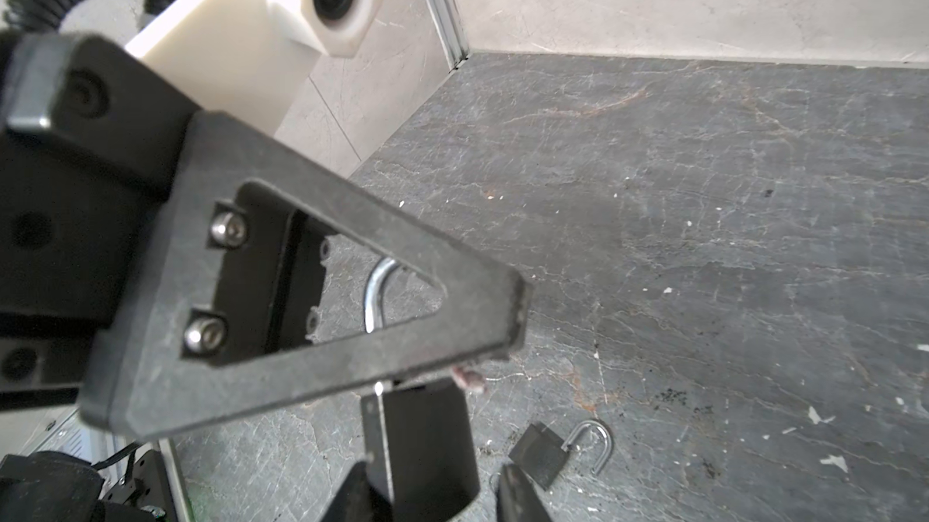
Which direction should the padlock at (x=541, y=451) be pushed, toward the camera or away from the camera, so it ends up the same distance from the lens as the black lock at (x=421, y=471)?
A. away from the camera B. toward the camera
Answer:
B. toward the camera
To touch the black lock, would the camera have to travel farther than the padlock is from it?
A. no B. yes
Answer:
A. no
